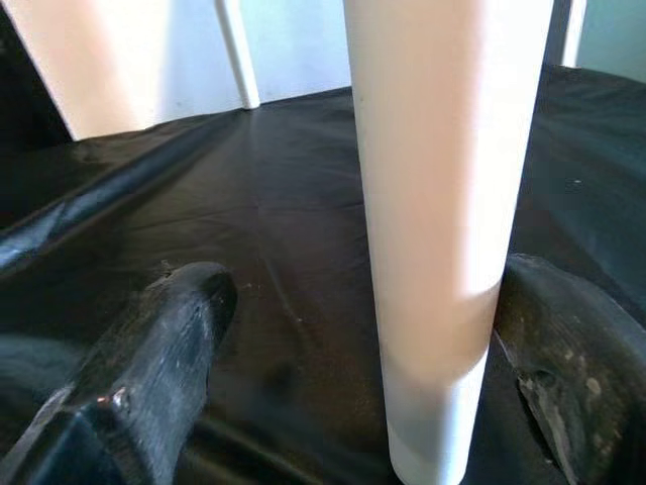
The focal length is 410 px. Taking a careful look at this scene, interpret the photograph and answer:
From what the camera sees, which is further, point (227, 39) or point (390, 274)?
point (227, 39)

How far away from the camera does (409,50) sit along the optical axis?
61mm

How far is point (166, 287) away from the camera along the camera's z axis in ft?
0.249

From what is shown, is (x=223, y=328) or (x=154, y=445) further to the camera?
(x=223, y=328)

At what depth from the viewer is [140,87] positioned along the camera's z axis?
647 mm

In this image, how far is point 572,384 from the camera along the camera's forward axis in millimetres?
66

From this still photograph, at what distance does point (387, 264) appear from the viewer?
8.4 centimetres

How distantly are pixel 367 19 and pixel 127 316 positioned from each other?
0.062 metres

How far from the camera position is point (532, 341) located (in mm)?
76

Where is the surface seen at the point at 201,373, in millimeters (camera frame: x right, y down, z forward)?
(-23, 25, 75)

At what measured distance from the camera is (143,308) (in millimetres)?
71

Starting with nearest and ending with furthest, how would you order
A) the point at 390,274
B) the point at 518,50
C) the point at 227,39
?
the point at 518,50 → the point at 390,274 → the point at 227,39

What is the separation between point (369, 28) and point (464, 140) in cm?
2.3

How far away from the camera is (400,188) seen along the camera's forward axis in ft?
0.239

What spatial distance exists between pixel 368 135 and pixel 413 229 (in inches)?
0.75

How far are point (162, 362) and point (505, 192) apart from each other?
64 mm

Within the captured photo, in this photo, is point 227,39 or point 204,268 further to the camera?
point 227,39

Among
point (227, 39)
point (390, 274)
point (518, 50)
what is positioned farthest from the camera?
point (227, 39)

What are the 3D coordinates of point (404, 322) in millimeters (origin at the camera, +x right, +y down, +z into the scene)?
(18, 19, 89)

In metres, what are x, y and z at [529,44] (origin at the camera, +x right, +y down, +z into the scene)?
(0.031, -0.029, 0.061)

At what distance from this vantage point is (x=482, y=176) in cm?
6.7

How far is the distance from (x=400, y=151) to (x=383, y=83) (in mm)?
11

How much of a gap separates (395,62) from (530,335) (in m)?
0.055
